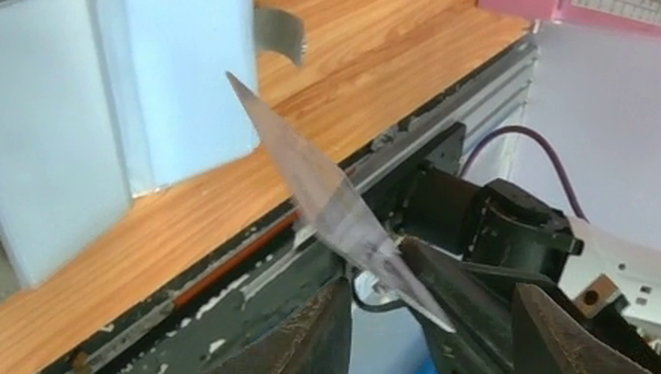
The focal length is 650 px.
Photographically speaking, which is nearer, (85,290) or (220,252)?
(85,290)

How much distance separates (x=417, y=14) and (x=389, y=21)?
1.63 inches

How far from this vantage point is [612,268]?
0.461m

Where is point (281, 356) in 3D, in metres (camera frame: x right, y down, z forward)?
(-0.007, 0.025, 0.098)

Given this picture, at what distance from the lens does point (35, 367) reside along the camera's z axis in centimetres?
29.3

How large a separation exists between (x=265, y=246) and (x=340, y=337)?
0.981 feet

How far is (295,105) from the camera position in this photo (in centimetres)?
38.2

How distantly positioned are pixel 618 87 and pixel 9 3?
659 mm

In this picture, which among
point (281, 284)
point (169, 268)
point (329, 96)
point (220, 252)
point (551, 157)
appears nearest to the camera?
point (169, 268)

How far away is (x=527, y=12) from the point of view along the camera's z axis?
53.0 cm

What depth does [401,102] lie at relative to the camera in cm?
49.8

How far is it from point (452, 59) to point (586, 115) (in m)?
0.288

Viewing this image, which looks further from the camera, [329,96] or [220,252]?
[329,96]

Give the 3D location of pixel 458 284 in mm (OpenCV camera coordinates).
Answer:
(36, 27, 176)

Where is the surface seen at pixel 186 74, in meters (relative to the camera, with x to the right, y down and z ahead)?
(-0.058, -0.046, 0.281)

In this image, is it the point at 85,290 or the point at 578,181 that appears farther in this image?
the point at 578,181

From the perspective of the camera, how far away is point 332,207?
166 millimetres

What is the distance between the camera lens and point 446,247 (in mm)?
527

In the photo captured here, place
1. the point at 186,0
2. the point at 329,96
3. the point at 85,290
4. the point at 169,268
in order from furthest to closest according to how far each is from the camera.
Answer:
1. the point at 329,96
2. the point at 169,268
3. the point at 85,290
4. the point at 186,0

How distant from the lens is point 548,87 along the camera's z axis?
76.4 centimetres

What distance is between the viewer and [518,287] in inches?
5.11

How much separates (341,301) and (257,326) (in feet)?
1.051

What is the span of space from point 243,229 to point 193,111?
4.33 inches
